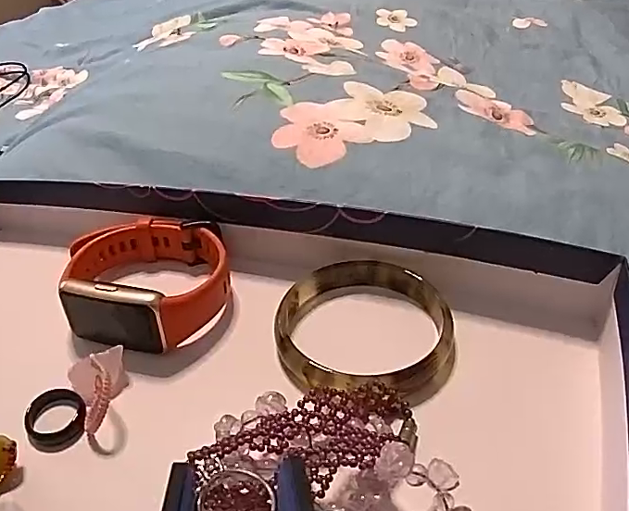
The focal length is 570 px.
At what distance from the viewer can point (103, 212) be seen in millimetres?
244

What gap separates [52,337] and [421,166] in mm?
303

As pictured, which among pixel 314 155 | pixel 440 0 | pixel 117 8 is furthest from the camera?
pixel 117 8

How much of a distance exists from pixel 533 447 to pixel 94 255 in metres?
0.18

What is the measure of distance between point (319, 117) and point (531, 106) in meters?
0.27

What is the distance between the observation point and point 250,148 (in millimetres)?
440

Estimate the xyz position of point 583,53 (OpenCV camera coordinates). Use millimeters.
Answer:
(429, -329, 792)

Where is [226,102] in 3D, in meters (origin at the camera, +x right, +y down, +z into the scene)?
(-0.073, -0.136, 0.484)

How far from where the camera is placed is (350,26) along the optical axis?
2.322 ft

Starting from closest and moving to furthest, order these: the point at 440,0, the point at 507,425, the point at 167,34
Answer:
the point at 507,425, the point at 167,34, the point at 440,0

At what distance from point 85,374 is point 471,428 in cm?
12.8

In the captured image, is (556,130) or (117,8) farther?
(117,8)

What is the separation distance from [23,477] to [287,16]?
0.68 m

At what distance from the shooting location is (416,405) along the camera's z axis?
174 millimetres

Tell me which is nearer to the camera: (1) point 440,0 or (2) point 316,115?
(2) point 316,115

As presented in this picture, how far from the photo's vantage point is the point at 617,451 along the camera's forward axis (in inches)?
5.74

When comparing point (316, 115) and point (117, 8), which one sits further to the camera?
point (117, 8)

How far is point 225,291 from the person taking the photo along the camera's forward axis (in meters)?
0.21

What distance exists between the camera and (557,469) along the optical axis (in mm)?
153

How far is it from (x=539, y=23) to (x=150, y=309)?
95.3cm

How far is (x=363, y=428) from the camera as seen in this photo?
6.17 inches

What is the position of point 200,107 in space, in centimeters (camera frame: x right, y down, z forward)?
(-9.6, -13.1, 48.2)

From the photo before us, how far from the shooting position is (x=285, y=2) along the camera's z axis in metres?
0.77
